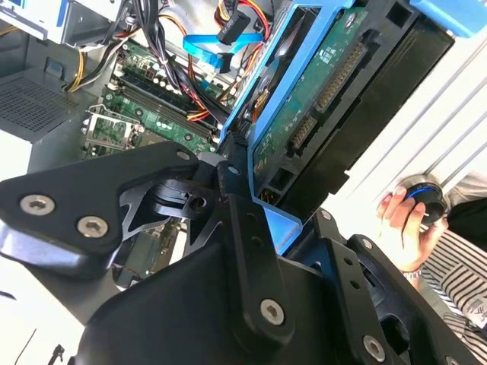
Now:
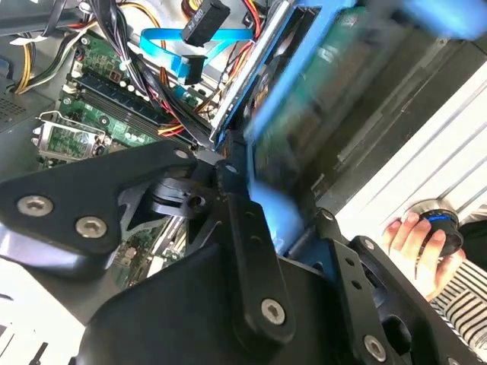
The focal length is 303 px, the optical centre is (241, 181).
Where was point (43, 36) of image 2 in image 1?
[102, 44]
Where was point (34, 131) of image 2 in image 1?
[84, 122]
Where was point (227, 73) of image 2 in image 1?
[242, 68]
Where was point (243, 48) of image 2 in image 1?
[255, 48]
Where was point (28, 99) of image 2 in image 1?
[78, 96]
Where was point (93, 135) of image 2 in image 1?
[130, 124]
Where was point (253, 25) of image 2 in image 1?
[263, 30]
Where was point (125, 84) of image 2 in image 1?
[157, 81]
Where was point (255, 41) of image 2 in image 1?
[265, 42]
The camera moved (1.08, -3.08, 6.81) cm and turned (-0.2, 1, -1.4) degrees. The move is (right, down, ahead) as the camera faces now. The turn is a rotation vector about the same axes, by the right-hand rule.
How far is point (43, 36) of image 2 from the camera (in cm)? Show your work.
Match in image 1: (102, 44)
Lens distortion: small
Corrected for the turn = (102, 44) rotated by (0.2, -1, 1.4) degrees = (99, 38)
Disparity in x = 99 - 43 = 56 px
Pixels from centre = 99 - 241 = -142 px
Depth = (focal length · move right - pixels from centre · move ahead) / disparity = (303 · 1.08 - (-142) · 6.81) / 56 = (327.24 - (-967.02)) / 56 = 1294.26 / 56 = 23.1 cm
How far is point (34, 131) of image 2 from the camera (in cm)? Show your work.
Match in image 1: (84, 122)
Lens distortion: small
Corrected for the turn = (84, 122) rotated by (0.2, -1, 1.4) degrees = (79, 116)
Disparity in x = 79 - 34 = 45 px
Pixels from centre = 79 - 241 = -162 px
Depth = (focal length · move right - pixels from centre · move ahead) / disparity = (303 · 1.08 - (-162) · 6.81) / 45 = (327.24 - (-1103.22)) / 45 = 1430.46 / 45 = 31.8 cm
